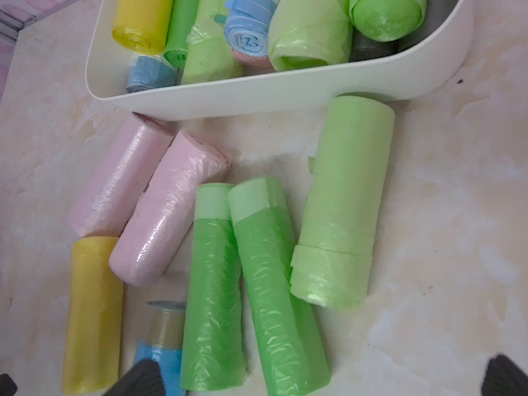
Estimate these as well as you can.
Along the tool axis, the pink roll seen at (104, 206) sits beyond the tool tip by 245 mm.
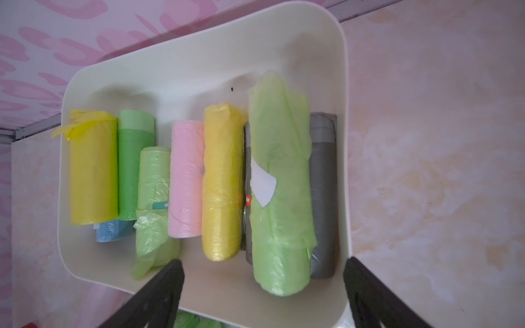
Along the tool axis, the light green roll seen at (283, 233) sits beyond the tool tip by 41 mm.
